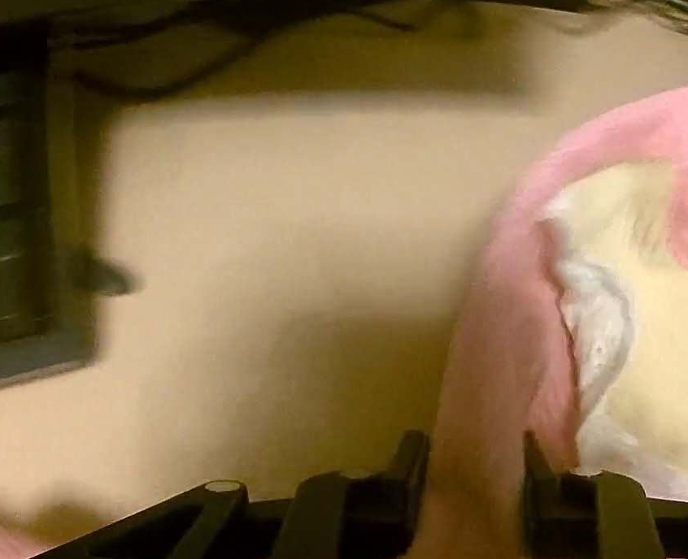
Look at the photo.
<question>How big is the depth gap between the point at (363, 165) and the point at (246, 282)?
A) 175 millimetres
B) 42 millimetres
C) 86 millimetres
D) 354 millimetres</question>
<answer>B</answer>
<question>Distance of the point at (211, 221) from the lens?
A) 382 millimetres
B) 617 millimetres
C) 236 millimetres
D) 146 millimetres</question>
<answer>C</answer>
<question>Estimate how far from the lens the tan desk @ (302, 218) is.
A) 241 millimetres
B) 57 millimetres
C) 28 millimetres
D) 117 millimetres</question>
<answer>A</answer>
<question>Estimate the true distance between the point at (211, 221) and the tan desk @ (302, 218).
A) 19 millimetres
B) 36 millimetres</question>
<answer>B</answer>
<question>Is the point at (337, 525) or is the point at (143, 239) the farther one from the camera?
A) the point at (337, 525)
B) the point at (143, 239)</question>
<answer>B</answer>
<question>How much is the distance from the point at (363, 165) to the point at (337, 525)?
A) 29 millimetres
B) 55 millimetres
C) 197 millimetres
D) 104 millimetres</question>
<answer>C</answer>
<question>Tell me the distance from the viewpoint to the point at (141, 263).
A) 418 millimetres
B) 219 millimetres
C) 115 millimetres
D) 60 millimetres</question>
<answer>B</answer>
